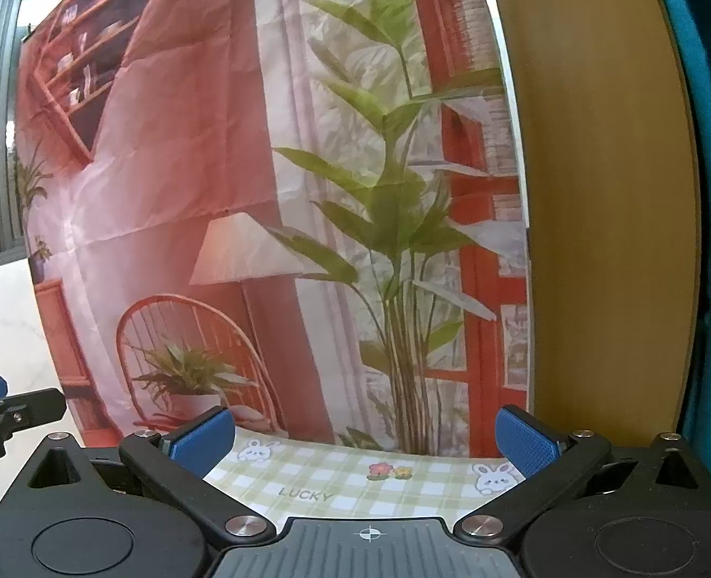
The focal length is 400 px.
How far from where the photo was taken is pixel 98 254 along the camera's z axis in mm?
831

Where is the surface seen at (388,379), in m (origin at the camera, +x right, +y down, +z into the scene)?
(0.062, 0.169, 0.742)

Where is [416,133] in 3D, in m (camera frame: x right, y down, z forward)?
(0.095, -0.249, 0.606)

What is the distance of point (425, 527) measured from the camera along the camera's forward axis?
55 millimetres

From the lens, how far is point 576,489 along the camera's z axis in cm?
6.3

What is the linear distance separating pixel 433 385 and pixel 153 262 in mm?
626

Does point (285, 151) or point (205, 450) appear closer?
point (205, 450)

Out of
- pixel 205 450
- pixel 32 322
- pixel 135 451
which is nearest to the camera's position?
pixel 135 451

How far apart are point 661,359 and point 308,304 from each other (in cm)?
65.3

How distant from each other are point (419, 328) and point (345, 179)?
28.3cm

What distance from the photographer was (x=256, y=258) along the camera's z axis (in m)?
0.732

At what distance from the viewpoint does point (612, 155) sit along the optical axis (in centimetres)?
53.1

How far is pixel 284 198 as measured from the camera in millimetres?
688

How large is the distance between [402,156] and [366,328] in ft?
1.001

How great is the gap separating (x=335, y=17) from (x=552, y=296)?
60.5 centimetres

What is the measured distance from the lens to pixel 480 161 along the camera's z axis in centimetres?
59.0

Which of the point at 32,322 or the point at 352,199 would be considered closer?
the point at 352,199

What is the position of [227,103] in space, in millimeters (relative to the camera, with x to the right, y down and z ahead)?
(-238, -346, 670)

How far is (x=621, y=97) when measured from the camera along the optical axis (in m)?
0.499

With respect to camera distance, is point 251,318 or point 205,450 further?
point 251,318

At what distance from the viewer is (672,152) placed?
47.7cm

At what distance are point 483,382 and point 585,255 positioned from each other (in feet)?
0.931

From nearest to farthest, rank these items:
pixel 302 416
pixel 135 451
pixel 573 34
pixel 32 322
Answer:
1. pixel 135 451
2. pixel 573 34
3. pixel 302 416
4. pixel 32 322
